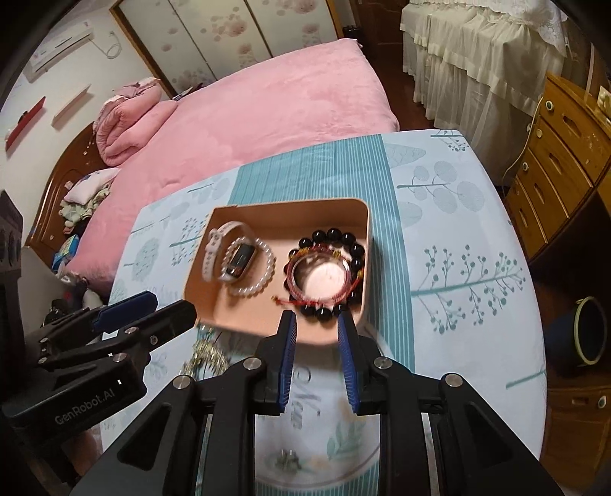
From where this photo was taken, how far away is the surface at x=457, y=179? roughly 23.4 cm
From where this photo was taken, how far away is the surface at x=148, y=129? roughly 116.5 cm
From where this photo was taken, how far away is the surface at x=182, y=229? roughly 33.3 cm
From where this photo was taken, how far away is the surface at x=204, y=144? roughly 73.9 cm
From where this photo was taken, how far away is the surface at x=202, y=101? roughly 113.6 cm
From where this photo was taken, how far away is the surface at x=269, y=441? roughly 17.0 cm
